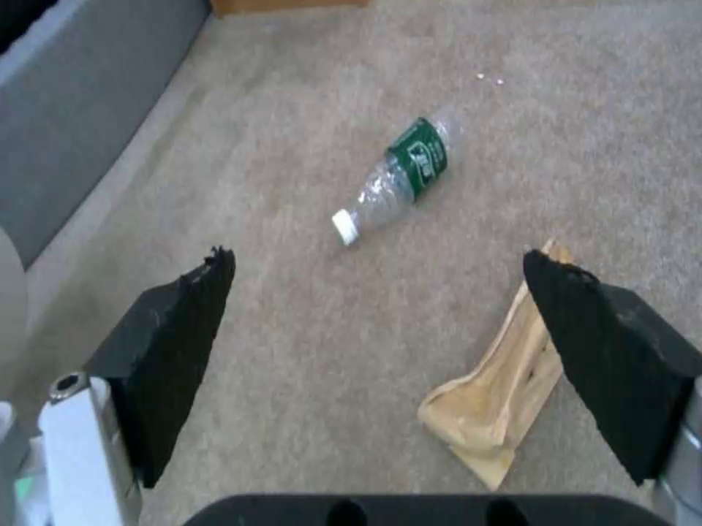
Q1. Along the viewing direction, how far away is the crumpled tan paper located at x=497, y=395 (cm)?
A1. Roughly 28.3 centimetres

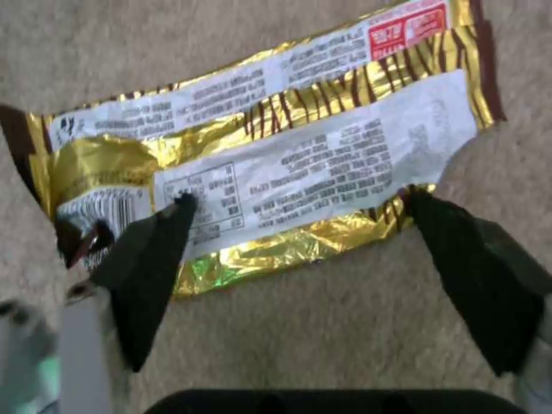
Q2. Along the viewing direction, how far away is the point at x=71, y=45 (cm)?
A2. Roughly 13.8 centimetres

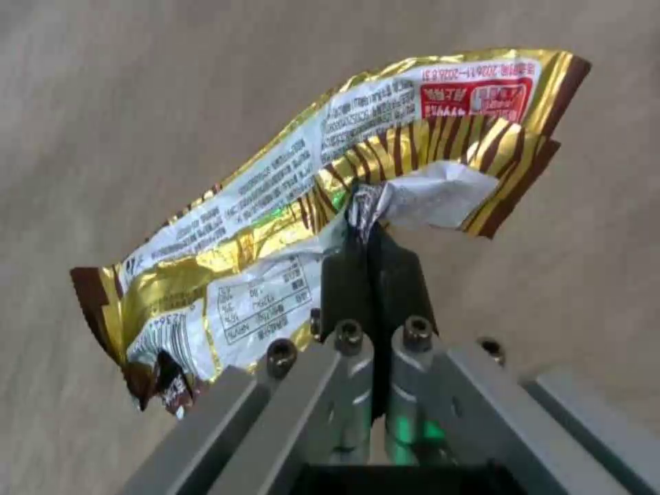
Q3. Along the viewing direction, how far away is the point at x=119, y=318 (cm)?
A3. Roughly 14.9 centimetres

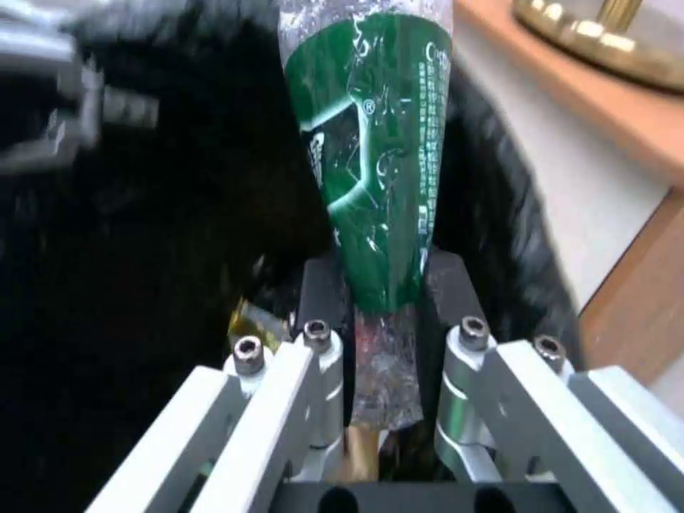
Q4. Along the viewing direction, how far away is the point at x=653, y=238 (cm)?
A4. Roughly 28.7 centimetres

